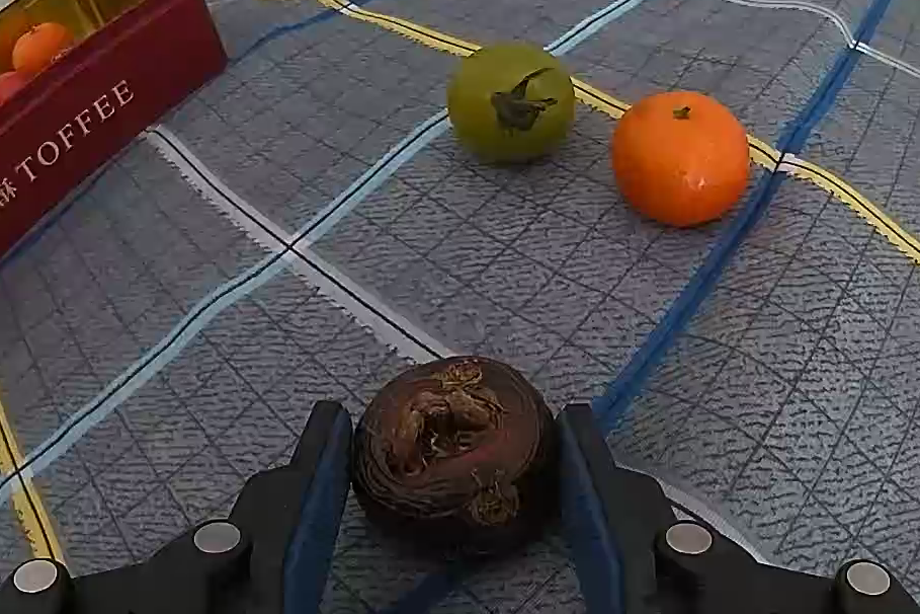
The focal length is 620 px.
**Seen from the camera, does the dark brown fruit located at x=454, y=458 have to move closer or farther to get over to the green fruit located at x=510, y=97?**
Farther

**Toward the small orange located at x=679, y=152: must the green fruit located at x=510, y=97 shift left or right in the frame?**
Right

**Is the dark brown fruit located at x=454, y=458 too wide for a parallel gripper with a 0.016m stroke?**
Yes

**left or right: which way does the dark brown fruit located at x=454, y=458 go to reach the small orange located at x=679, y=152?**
Right

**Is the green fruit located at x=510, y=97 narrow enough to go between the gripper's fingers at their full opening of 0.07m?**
Yes

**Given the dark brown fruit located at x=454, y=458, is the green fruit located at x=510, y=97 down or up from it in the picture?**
Up

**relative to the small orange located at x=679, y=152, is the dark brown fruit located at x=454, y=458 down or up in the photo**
Down

